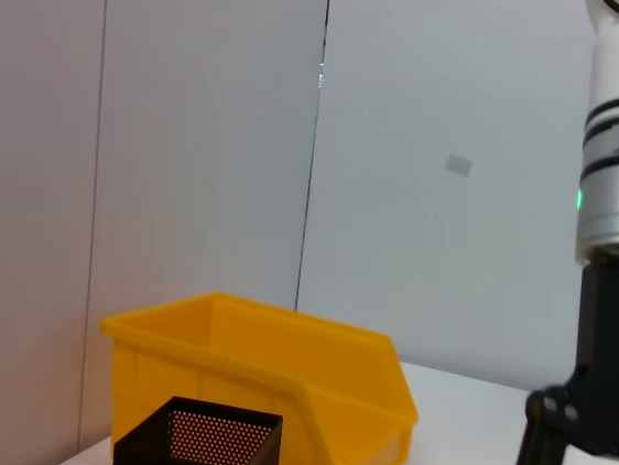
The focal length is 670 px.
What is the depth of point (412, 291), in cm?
89.5
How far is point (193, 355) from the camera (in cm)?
47.8
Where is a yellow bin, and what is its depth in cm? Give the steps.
Position in the image: (165, 346)
Edges: (114, 358), (410, 435)
Span in the image = √((410 − 114)² + (435 − 358)²) = 306 px
Actual span ≈ 23.9 cm
Distance = focal length × actual span ÷ span in the image = 670 × 23.9 ÷ 306 = 52.3 cm
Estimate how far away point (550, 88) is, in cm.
82.1
